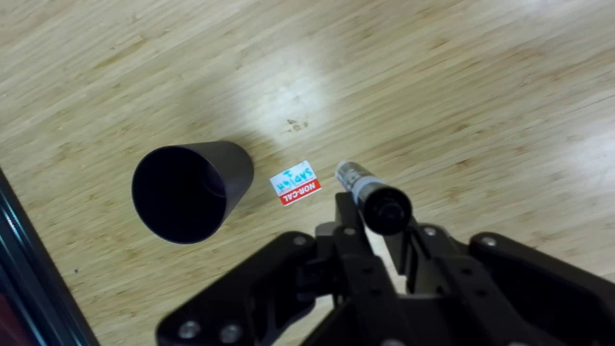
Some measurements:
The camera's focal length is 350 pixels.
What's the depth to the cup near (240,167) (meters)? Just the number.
0.358
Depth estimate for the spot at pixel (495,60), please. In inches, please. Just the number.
13.7
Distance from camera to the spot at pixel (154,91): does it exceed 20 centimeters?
yes
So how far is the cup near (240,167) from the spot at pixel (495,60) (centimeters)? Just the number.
27.5
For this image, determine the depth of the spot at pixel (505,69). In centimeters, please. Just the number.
34.8
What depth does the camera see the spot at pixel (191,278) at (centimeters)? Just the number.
46.0
